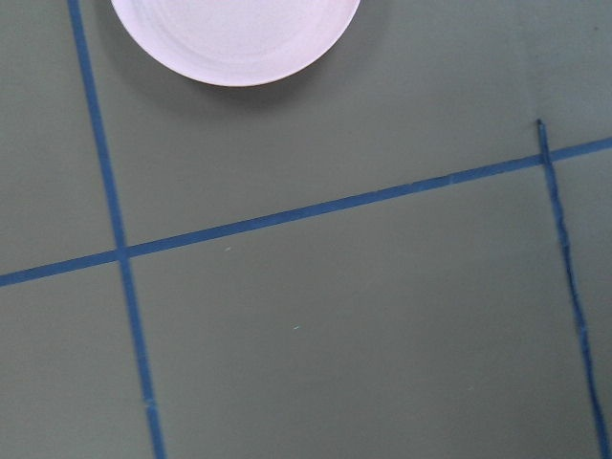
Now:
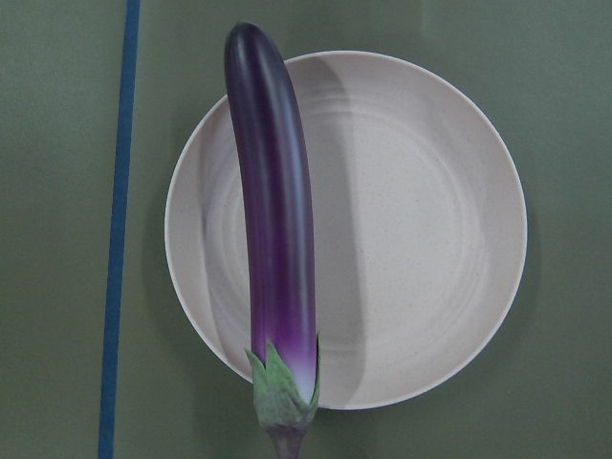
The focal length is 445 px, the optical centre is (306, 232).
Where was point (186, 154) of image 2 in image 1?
out of view
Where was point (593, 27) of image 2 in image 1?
out of view
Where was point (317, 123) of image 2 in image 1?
out of view
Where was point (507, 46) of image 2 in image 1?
out of view
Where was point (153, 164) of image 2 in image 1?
out of view
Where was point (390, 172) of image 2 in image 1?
out of view
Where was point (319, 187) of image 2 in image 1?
out of view
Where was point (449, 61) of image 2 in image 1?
out of view
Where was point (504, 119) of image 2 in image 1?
out of view
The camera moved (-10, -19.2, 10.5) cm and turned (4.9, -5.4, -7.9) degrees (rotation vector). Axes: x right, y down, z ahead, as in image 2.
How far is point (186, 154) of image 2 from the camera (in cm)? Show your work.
In image 1: out of view, so can't triangulate
Depth by eye ≈ 28.2 cm
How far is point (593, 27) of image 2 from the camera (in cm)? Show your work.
In image 1: out of view, so can't triangulate
Depth by eye ≈ 32.5 cm
